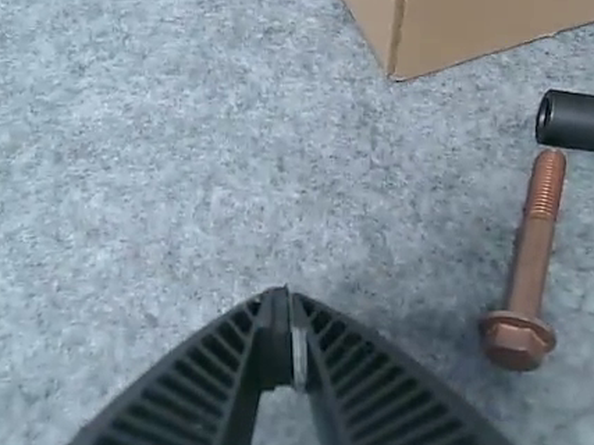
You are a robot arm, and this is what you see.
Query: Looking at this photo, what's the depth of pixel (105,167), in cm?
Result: about 21.1cm
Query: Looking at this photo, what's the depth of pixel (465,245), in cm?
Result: about 19.4cm
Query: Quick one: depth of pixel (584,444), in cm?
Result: about 16.7cm
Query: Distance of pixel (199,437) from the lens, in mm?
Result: about 92mm
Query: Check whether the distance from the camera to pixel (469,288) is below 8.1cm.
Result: no
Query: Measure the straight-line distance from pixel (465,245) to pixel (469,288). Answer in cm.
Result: about 1.4cm
